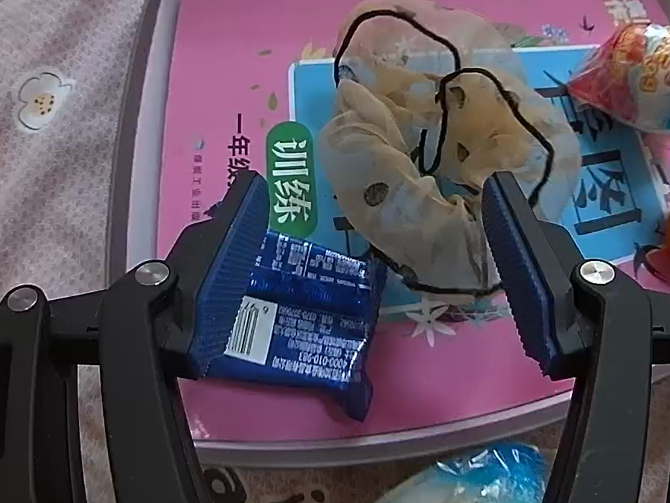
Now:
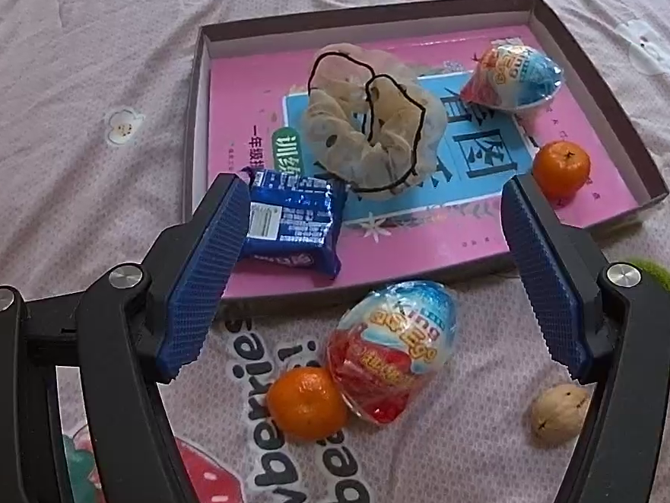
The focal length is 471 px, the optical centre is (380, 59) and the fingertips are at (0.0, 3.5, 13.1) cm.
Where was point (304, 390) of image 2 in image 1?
out of view
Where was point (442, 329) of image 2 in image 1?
out of view
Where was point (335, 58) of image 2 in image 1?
[388, 20]
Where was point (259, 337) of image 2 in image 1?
[242, 481]
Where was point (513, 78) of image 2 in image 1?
[669, 88]
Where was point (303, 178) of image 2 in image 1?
[318, 251]
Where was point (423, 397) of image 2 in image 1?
out of view
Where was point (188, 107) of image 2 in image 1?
[133, 73]
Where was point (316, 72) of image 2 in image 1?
[353, 39]
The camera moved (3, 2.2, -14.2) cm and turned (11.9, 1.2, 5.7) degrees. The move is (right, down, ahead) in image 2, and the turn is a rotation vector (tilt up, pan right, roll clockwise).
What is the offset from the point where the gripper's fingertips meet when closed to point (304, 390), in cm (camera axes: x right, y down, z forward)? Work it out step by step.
In image 1: out of view, so can't triangulate
Depth by eye ≈ 18.0 cm
Right of the camera ≈ -3.6 cm
Down from the camera ≈ 15.6 cm
Offset = (right, down, depth) − fingertips = (-3.6, 15.6, 18.0) − (0.0, 3.5, 13.1) = (-3.6, 12.1, 4.9) cm
Would closing now pinch that exact spot? no
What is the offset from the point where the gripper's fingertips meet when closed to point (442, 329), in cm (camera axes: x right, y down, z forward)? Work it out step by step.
In image 1: out of view, so can't triangulate
Depth by eye ≈ 19.5 cm
Right of the camera ≈ 2.9 cm
Down from the camera ≈ 12.7 cm
Offset = (right, down, depth) − fingertips = (2.9, 12.7, 19.5) − (0.0, 3.5, 13.1) = (2.9, 9.2, 6.4) cm
Would closing now pinch that exact spot? no
